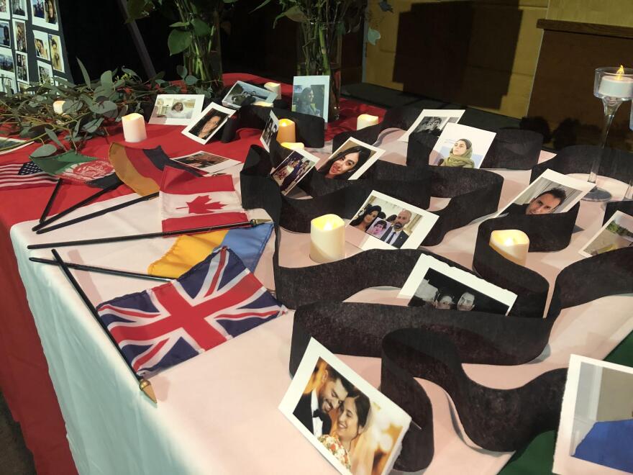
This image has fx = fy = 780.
Length of the black flagpole at <149, 234> (longest side)?
About 26.8cm.
8.3cm of clearance, enough for the lit tea light candle at <327, 238>? Yes or no?
yes
Let's figure out how wide the black flagpole at <149, 234> is.
Something like 0.5cm.
The miniature desk flag at <189, 314> length?
My estimate is 14.6cm.
Let me know the depth of the miniature desk flag at <189, 314>.
Depth: 72.8cm.
Please determine how far apart the lit tea light candle at <327, 238> and the miniature desk flag at <189, 314> are.
That's roughly 16.9cm.
how far away is the black flagpole at <149, 234> from the camera in this shot
Somewhere near 86.3cm.
